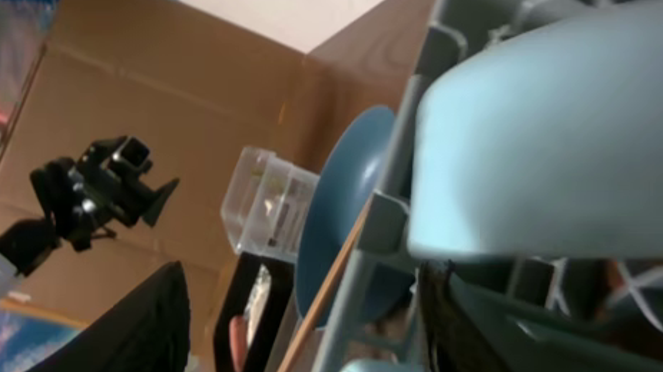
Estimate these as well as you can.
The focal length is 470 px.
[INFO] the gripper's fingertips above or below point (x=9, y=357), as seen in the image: above
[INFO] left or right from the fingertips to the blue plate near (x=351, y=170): right
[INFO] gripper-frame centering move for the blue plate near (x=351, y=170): right by 6.0 centimetres, down by 17.2 centimetres
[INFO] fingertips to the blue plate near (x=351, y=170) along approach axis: 35.4 centimetres
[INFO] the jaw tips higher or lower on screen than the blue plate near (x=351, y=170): lower
